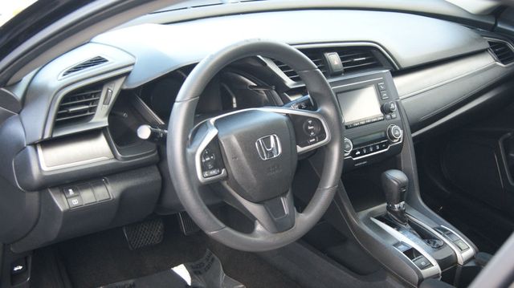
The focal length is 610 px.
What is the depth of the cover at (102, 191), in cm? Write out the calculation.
Edge pixels: (98, 180), (104, 200)
Physical span ~ 3.7 cm
Span in the image = sqrt((104 - 98)**2 + (200 - 180)**2) = 21 px
Depth = focal length * physical span / span in the image = 610 * 3.7 / 21 = 107.5 cm
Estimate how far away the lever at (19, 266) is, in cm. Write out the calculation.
Edge pixels: (19, 258), (19, 274)
Physical span ~ 2.9 cm
Span in the image = 274 - 258 = 16 px
Depth = focal length * physical span / span in the image = 610 * 2.9 / 16 = 110.6 cm
